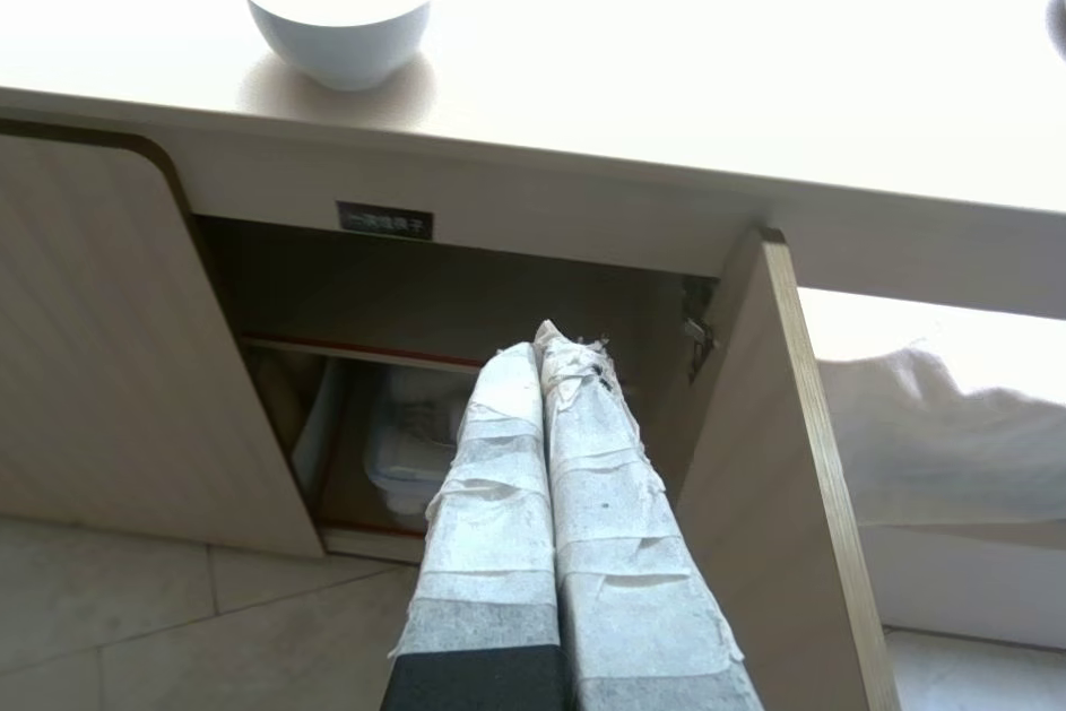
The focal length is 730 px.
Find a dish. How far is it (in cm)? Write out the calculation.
Location: (343, 32)
Opposite edges: (267, 41), (421, 41)
Apparent size = 421 - 267 = 154 px
True size ≈ 8.5 cm
Depth = focal length × true size / apparent size = 730 × 8.5 / 154 = 40.3 cm
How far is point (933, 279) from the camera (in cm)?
48.8
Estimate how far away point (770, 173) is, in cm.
42.0
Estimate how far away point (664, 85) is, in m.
0.46
